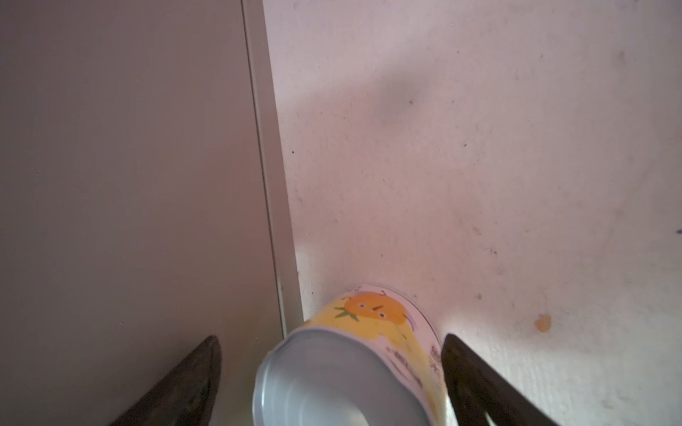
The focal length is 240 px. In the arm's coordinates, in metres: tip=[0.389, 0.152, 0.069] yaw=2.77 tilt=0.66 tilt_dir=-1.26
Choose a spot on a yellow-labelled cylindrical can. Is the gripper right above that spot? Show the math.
Yellow-labelled cylindrical can: at (368, 332)
Spot straight below the gripper: (324, 348)
Offset right in the image ≈ 0.017 m
Offset up in the image ≈ 0.008 m
Image right, in the arm's axes = (cos(yaw), sin(yaw)) = (cos(2.77), sin(2.77)) = (-0.932, 0.363)
Image up, in the arm's axes = (-sin(yaw), cos(yaw)) = (-0.363, -0.932)
Move = offset right × image right + offset up × image up = 0.017 × (-0.932, 0.363) + 0.008 × (-0.363, -0.932) = (-0.019, -0.001) m
New position = tip + move = (0.389, 0.152) + (-0.019, -0.001) = (0.370, 0.151) m
Distance to move = √((-0.019)² + (-0.001)²) = 0.019 m
Lined up (within 0.02 m)? 0.019 < 0.02, so yes
